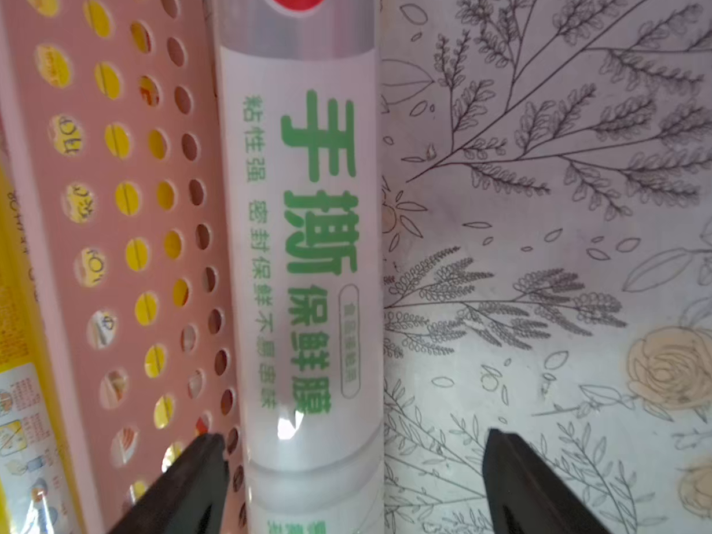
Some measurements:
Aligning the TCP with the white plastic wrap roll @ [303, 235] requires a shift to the left.
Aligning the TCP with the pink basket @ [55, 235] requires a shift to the left.
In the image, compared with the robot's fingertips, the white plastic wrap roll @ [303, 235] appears higher.
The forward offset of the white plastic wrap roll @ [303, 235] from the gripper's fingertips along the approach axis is 3cm.
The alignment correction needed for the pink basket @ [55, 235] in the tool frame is 7cm left and 5cm up.
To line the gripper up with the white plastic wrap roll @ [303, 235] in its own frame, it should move 1cm left and 4cm up.
